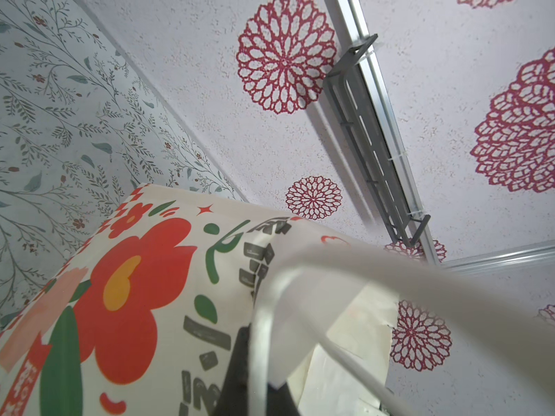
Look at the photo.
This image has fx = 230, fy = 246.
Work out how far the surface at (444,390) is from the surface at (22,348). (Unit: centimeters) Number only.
93.5
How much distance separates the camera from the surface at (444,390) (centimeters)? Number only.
70.8
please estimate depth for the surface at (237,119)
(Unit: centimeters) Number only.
59.1
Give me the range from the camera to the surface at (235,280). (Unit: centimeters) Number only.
12.3
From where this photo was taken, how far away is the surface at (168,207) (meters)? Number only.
0.189
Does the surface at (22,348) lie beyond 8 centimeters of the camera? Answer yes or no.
Yes
